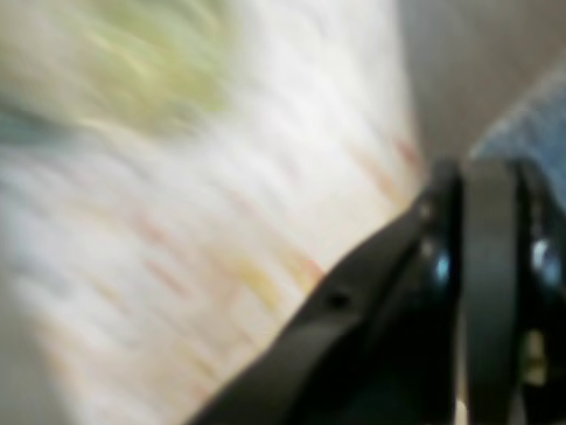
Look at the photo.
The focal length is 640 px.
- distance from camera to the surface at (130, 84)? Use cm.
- 36.8 cm.
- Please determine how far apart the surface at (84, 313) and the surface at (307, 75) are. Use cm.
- 18.1 cm.
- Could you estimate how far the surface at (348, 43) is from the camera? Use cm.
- 29.1 cm.
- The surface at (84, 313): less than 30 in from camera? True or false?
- True.
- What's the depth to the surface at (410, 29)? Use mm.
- 271 mm.
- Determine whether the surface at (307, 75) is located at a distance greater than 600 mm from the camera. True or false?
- False.
